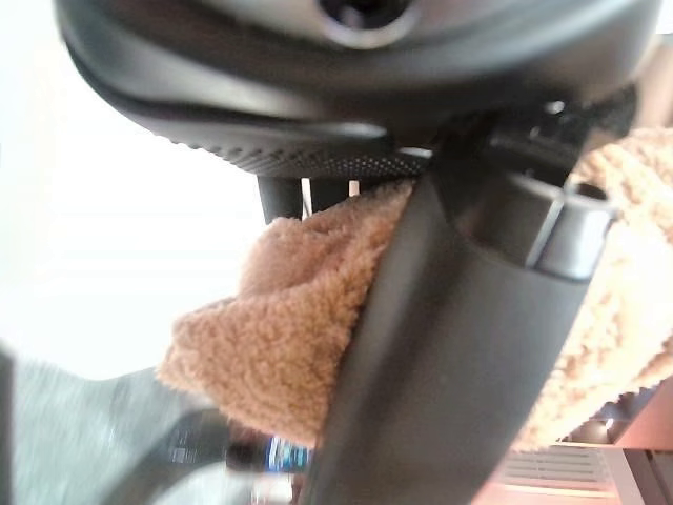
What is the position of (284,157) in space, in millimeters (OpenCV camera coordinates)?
(-15, -23, 68)

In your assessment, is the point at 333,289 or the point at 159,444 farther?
the point at 159,444

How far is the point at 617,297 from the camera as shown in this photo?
63 millimetres

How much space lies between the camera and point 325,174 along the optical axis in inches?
3.13

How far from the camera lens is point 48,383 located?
22.9cm

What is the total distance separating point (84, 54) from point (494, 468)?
0.099 metres

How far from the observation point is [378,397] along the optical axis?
0.200 feet

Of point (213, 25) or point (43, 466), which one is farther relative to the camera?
point (43, 466)

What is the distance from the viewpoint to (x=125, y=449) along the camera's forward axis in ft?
0.982

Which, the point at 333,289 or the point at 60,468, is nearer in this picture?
the point at 333,289

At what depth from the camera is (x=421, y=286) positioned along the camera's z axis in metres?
0.055

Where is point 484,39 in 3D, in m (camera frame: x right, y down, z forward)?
(0.017, -0.030, 0.042)

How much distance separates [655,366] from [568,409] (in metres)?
0.020

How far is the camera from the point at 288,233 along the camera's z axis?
0.083 m

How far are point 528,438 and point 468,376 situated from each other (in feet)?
0.099

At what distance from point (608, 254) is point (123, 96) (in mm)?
91

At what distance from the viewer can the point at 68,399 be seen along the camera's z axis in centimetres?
24.4

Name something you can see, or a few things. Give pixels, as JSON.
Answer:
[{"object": "cloth", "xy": [285, 327]}]
